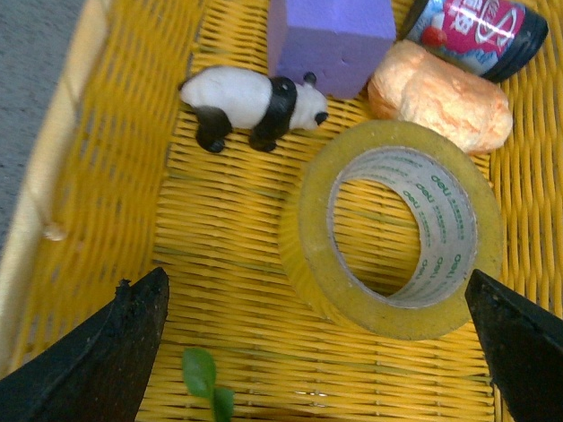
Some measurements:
<question>Which of the two, the spot at pixel (213, 336) or the spot at pixel (519, 366), is further from the camera?</question>
<answer>Probably the spot at pixel (213, 336).</answer>
<question>Does the panda figurine fall at a range of less than 10cm from the camera? Write "null" for anything that's not in the picture.</question>
<answer>No</answer>
<question>I'd like the distance from the camera to the bread roll. Give it in cm. Write "null" for anything that's not in the picture.</question>
<answer>It's 19.8cm away.</answer>
<question>How far does the camera sit from the purple block? Give it in cm. Write "null" for anything that's not in the picture.</question>
<answer>Looks like 18.0cm.</answer>
<question>Please estimate how far the spot at pixel (339, 221) lies from the spot at pixel (321, 367). Give it in cm.</question>
<answer>Roughly 8.5cm.</answer>
<question>camera to the red-labelled can distance pls
Give it in cm. Write "null" for anything that's not in the picture.</question>
<answer>Maybe 22.5cm.</answer>
